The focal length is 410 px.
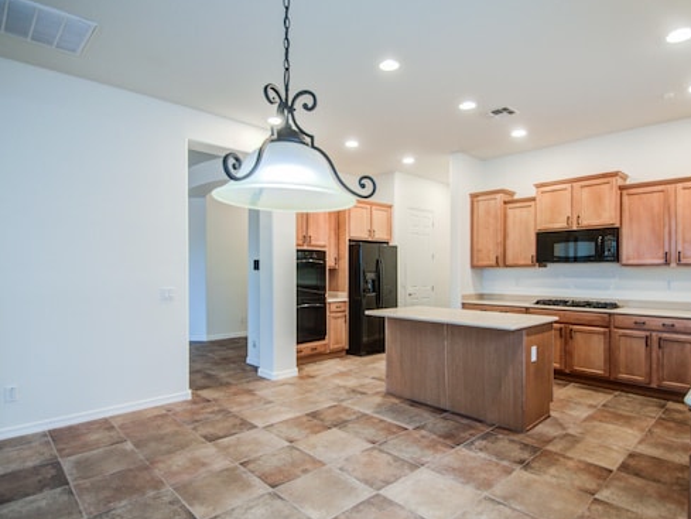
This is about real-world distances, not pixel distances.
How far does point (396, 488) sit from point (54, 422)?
9.47 ft

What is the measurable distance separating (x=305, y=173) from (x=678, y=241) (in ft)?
14.3

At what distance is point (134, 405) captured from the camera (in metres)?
3.79

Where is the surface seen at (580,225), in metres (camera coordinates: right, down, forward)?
(2.82, -0.40, 4.87)

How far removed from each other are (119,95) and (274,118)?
1.43m

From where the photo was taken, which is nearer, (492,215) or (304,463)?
(304,463)

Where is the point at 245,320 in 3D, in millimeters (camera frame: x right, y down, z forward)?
(-1979, 1208, 8041)

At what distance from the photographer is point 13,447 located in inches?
119

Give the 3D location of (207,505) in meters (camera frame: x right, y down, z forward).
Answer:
(-0.79, 1.40, 2.28)

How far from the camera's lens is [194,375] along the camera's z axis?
5.05 meters

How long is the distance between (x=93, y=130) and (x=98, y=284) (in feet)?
4.45

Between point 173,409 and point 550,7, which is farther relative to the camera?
point 173,409

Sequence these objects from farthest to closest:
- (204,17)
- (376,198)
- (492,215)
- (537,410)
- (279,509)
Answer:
(376,198)
(492,215)
(537,410)
(204,17)
(279,509)

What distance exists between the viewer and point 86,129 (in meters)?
3.61

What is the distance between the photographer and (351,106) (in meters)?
4.16

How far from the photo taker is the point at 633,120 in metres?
4.49

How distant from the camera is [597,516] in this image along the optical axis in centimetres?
214

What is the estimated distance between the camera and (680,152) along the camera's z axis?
176 inches

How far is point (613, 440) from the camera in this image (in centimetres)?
310

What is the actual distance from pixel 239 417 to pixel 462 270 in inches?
141

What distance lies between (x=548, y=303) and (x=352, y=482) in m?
3.71

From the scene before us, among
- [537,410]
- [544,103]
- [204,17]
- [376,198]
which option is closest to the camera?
[204,17]

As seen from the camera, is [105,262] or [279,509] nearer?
[279,509]
